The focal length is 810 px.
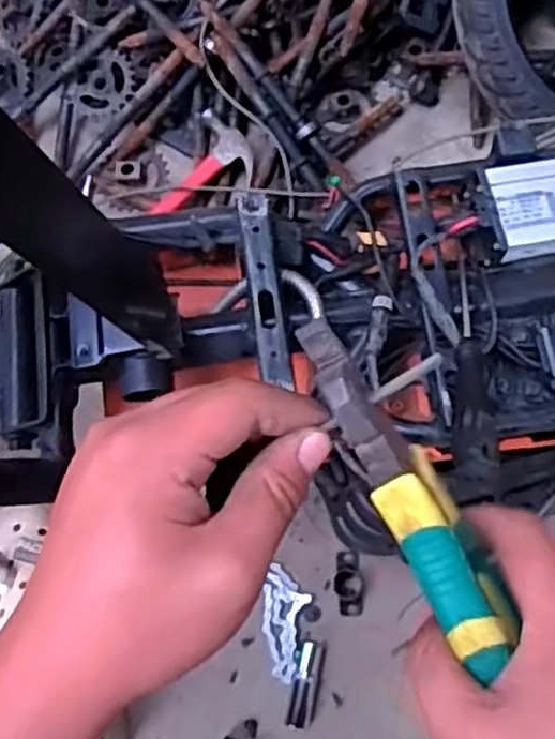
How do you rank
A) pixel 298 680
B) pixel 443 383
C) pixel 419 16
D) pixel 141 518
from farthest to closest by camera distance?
pixel 419 16
pixel 298 680
pixel 443 383
pixel 141 518

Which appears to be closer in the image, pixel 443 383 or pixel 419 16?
pixel 443 383

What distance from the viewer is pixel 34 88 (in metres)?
0.98

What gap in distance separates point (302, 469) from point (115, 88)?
779mm

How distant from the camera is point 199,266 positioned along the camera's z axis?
704 mm

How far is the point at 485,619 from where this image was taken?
0.29 metres

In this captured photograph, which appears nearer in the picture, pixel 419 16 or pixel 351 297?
pixel 351 297

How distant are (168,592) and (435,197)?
1.694 ft

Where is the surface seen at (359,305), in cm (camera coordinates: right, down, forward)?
(6.2, -4.9, 61.5)

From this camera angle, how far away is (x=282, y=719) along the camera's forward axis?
810 millimetres

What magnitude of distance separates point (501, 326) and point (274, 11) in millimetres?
522

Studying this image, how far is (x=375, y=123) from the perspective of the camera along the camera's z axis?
0.95m

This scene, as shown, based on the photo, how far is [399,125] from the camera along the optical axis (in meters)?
0.96

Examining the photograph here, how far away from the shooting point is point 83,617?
0.26 meters

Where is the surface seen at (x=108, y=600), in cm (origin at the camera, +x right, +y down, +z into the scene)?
(-5.4, 7.3, 26.1)

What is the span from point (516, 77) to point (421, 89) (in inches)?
6.02

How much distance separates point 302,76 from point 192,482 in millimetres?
759

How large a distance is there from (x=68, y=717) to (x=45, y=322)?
0.37m

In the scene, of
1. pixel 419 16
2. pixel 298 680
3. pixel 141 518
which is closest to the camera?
pixel 141 518

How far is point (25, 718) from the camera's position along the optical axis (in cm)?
25.8

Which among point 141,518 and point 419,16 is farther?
point 419,16

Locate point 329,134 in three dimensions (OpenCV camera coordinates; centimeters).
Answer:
(6.0, -27.3, 92.3)

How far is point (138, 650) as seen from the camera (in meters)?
0.26
